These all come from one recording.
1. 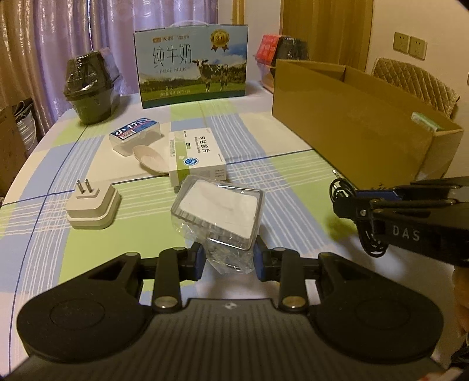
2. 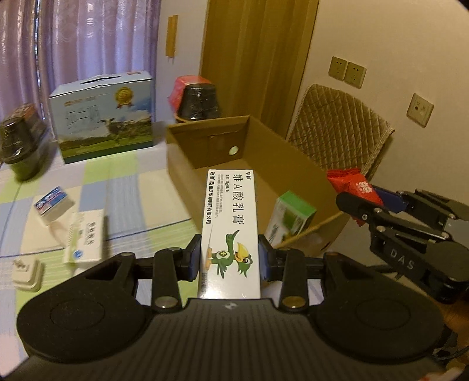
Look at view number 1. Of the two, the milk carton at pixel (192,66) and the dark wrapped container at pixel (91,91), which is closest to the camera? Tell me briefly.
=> That's the dark wrapped container.
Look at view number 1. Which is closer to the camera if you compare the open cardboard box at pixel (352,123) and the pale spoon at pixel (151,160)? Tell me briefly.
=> The open cardboard box sits closer.
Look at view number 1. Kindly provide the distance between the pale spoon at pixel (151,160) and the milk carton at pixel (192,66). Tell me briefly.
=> Close to 299 millimetres.
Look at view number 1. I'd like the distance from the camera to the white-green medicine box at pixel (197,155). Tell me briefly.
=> Roughly 285 millimetres from the viewpoint.
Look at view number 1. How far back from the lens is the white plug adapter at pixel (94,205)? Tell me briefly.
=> 215 millimetres, roughly.
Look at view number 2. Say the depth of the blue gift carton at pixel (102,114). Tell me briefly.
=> Somewhere near 466 millimetres.
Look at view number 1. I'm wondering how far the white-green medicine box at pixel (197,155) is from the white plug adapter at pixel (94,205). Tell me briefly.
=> It's about 145 millimetres.
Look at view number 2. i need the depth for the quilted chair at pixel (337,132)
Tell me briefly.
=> About 769 millimetres.
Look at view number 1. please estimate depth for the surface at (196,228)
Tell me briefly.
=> Maybe 138 millimetres.
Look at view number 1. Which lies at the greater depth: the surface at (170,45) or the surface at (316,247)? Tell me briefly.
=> the surface at (170,45)
